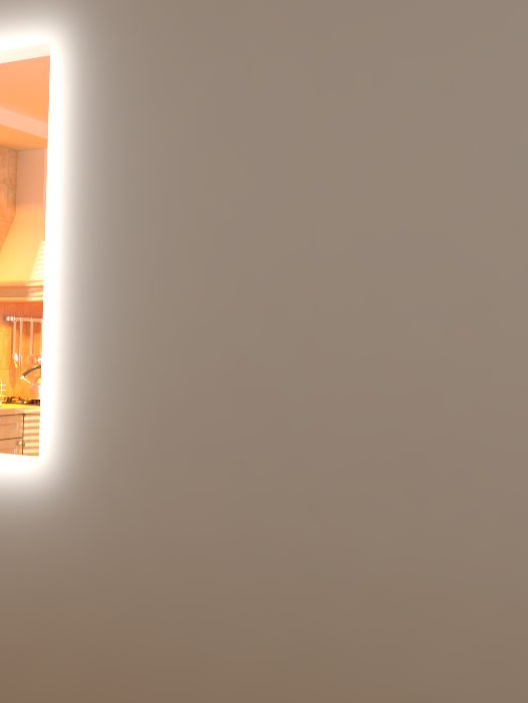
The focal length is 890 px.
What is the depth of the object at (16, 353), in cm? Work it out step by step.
Opposite edges: (15, 317), (15, 365)
Physical size ≈ 32.9 cm
Size in the image = 365 − 317 = 48 px
Depth = focal length × physical size ÷ size in the image = 890 × 32.9 ÷ 48 = 610.0 cm
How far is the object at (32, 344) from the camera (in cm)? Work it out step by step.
Opposite edges: (33, 319), (31, 366)
Physical size ≈ 32.7 cm
Size in the image = √((33 − 31)² + (366 − 319)²) = 47 px
Depth = focal length × physical size ÷ size in the image = 890 × 32.7 ÷ 47 = 619.2 cm
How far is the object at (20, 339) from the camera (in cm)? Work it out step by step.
Opposite edges: (21, 318), (19, 366)
Physical size ≈ 32.8 cm
Size in the image = √((21 − 19)² + (366 − 318)²) = 48 px
Depth = focal length × physical size ÷ size in the image = 890 × 32.8 ÷ 48 = 608.2 cm
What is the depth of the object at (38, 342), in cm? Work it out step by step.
Opposite edges: (37, 320), (37, 365)
Physical size ≈ 31.2 cm
Size in the image = 365 − 320 = 45 px
Depth = focal length × physical size ÷ size in the image = 890 × 31.2 ÷ 45 = 617.1 cm
